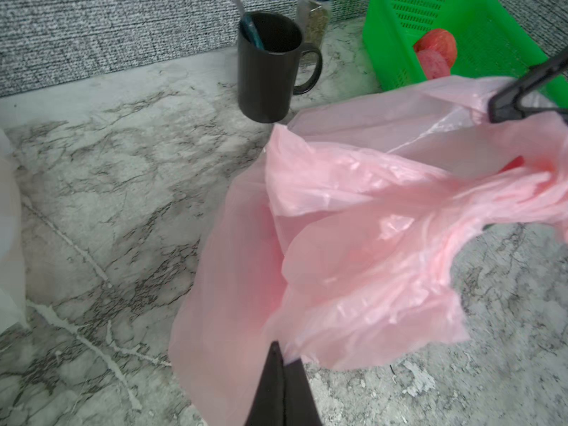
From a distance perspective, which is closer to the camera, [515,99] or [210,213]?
[515,99]

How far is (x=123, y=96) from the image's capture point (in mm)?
317

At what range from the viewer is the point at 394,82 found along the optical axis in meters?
0.38

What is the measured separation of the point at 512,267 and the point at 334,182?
0.37 meters

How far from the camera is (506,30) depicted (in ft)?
1.43

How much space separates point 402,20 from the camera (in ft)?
1.65

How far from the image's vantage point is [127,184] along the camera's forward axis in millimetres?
268

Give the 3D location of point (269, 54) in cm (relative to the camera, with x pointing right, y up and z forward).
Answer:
(-1.6, 16.4, 26.6)

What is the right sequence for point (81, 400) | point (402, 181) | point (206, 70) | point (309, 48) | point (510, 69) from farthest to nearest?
point (510, 69)
point (206, 70)
point (309, 48)
point (81, 400)
point (402, 181)

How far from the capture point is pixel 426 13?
0.50m

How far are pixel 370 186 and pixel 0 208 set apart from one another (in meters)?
0.26

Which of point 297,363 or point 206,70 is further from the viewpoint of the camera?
point 206,70

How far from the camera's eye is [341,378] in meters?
0.23

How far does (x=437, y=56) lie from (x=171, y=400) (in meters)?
0.52

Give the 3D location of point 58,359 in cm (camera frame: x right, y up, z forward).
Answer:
(-19.0, -11.5, 19.3)

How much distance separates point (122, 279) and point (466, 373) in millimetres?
367

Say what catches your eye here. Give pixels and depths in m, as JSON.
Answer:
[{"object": "red apple", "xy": [436, 42], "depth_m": 0.402}]

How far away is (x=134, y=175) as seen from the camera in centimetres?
27.4
